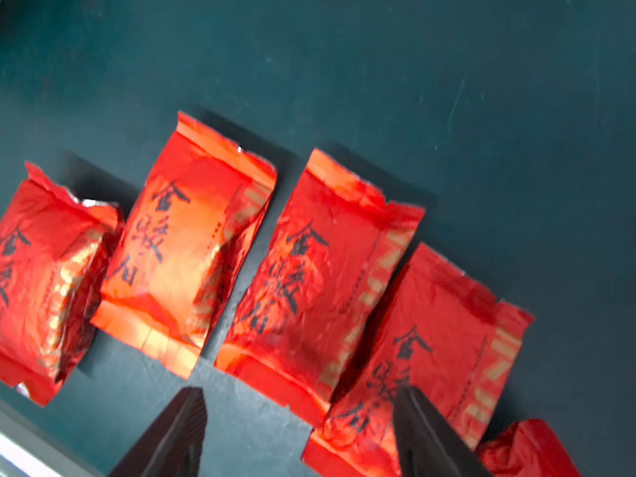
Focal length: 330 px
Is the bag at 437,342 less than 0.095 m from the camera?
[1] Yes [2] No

2

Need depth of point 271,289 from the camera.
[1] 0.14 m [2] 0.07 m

1

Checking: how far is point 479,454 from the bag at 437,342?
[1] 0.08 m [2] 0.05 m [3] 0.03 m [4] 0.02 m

2

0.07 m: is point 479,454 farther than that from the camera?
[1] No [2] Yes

2

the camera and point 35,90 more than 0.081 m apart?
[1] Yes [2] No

1

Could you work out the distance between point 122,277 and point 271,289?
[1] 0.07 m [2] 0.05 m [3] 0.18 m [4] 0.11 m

1

